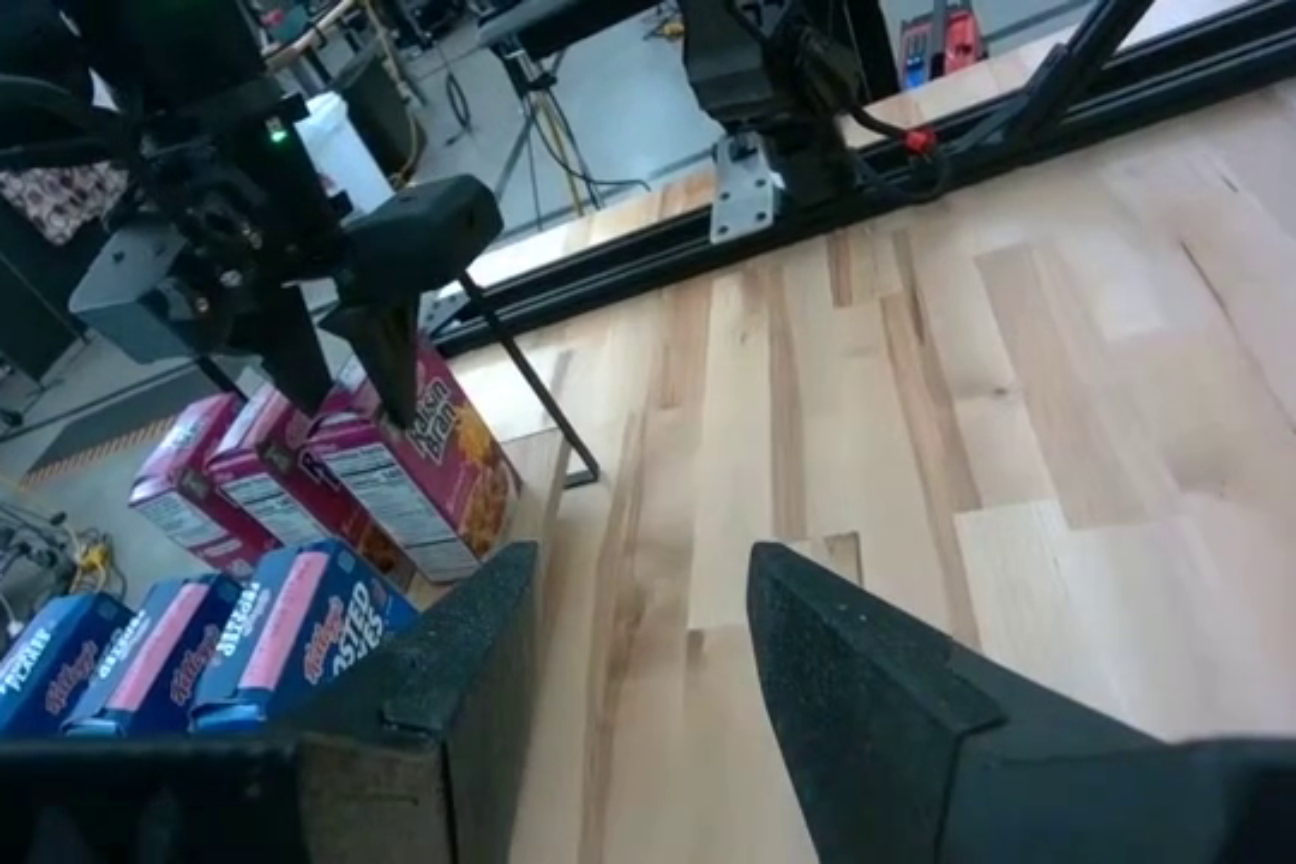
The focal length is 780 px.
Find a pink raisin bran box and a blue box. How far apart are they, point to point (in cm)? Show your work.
Pink raisin bran box: at (433, 478), depth ≈ 37.9 cm
Blue box: at (32, 687), depth ≈ 32.3 cm
Difference in the image plane ≈ 18.0 cm
Depth difference = 37.9 - 32.3 = 5.6 cm
Straight-line distance = sqrt(difference in the image plane^2 + depth difference^2) = sqrt(18.0^2 + 5.6^2) = 18.9 cm
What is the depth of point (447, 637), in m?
0.076
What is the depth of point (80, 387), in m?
4.536
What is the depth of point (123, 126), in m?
0.273
